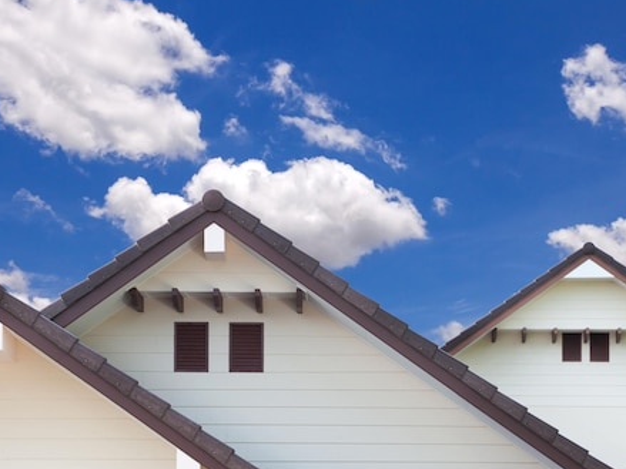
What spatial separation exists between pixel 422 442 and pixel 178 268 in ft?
12.6

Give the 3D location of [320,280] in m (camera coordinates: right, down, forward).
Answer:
(0.08, 0.55, 12.11)

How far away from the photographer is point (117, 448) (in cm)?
999

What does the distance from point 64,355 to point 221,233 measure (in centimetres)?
339

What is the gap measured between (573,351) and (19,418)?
14.5 metres

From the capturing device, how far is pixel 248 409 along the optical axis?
1311cm

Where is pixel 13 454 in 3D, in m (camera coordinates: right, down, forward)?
(-3.03, 2.22, 10.04)

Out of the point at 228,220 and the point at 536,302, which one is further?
the point at 536,302

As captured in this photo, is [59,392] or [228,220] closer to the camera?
[59,392]

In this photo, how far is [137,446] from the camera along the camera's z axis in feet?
32.8

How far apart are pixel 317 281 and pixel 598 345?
11.4 m

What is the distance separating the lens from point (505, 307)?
20.9 metres

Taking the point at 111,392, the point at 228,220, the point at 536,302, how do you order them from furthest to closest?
the point at 536,302 → the point at 228,220 → the point at 111,392

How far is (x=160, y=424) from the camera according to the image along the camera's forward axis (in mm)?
9542

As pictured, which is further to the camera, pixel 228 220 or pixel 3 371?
pixel 228 220

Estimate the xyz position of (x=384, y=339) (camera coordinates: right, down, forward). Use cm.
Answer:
(85, 126, 1201)

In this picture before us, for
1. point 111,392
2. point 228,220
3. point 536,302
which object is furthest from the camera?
point 536,302

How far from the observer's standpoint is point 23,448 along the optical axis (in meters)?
10.0

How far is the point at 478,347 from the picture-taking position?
71.2 ft

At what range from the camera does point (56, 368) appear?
10.1 meters

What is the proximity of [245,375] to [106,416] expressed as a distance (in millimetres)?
3384

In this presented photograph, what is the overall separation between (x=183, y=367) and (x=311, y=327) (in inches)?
70.5

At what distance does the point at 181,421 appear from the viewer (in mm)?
9535
